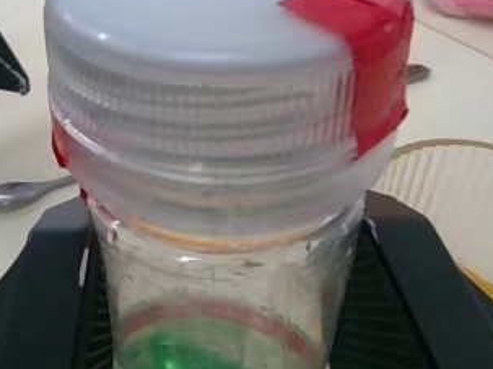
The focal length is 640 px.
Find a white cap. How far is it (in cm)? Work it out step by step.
Pixel: (202, 101)
Edge pixels: (50, 59), (352, 91)
Apparent size = √((352 - 50)² + (91 - 59)²) = 304 px
Real size ≈ 2.9 cm
Depth = focal length × real size / apparent size = 640 × 2.9 / 304 = 6.1 cm
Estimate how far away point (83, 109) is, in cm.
6.2
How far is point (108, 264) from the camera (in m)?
0.075
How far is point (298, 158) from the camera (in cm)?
5.8
